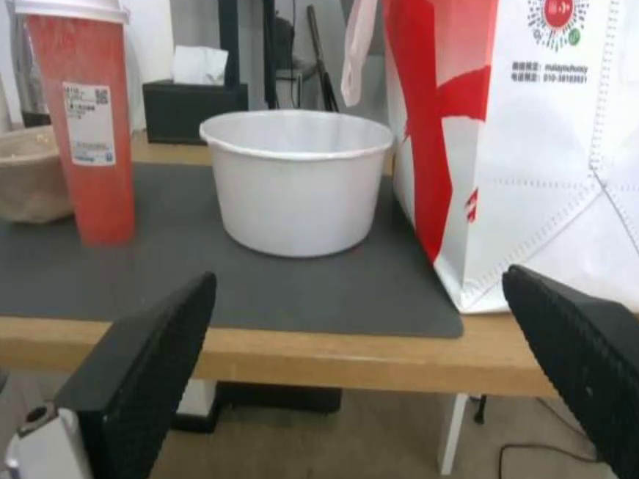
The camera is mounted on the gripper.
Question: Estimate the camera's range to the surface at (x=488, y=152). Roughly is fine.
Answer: ~29 centimeters

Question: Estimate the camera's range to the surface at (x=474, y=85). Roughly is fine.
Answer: ~28 centimeters

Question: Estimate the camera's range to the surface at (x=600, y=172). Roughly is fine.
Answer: ~28 centimeters

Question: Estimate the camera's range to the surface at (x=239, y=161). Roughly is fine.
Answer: ~35 centimeters

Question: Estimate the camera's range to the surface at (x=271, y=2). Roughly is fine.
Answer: ~143 centimeters

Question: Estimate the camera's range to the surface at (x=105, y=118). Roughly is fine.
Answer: ~36 centimeters

